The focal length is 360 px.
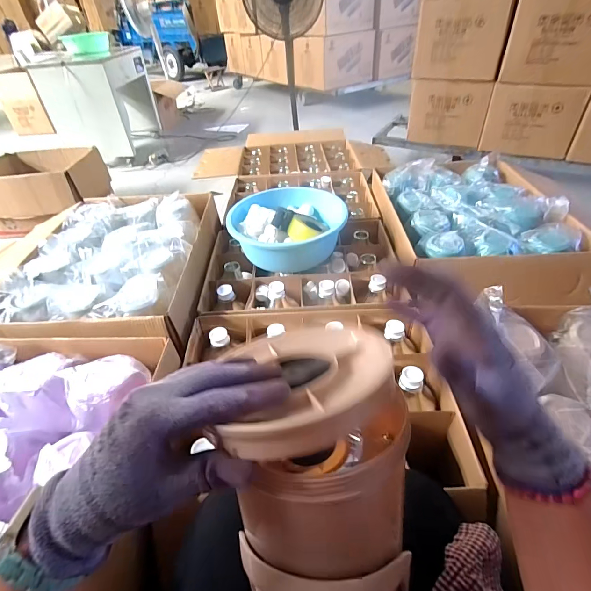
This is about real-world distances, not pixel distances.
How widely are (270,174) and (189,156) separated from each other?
120.2cm

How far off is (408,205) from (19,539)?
1.241m

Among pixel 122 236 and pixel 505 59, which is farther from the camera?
pixel 505 59

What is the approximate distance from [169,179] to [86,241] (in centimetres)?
145.7

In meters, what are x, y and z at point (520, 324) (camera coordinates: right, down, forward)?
(0.482, 0.062, 0.762)

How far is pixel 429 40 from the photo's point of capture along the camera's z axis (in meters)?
2.020

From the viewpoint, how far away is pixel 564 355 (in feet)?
2.403

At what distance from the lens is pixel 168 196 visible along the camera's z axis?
122.9 centimetres

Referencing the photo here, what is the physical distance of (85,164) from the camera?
1898 millimetres

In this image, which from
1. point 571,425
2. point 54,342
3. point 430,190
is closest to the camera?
point 571,425

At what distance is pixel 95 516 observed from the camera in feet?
0.685

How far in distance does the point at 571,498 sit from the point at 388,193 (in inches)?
47.37

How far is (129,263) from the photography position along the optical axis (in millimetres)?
984

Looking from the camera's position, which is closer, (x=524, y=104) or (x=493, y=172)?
(x=493, y=172)

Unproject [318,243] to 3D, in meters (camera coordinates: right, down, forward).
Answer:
(0.071, -0.159, 1.084)

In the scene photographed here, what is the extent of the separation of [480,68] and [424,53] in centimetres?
32.5

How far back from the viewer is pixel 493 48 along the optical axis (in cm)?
191.7

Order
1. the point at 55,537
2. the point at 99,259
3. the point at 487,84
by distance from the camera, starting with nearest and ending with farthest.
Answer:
the point at 55,537 → the point at 99,259 → the point at 487,84

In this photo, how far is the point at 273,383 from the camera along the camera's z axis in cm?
24.4

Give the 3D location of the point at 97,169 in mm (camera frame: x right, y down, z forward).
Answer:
(-1103, -705, 1980)

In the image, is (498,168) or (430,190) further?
(498,168)

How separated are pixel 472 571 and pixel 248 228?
35.28 inches

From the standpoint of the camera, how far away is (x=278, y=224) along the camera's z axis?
105.2 centimetres
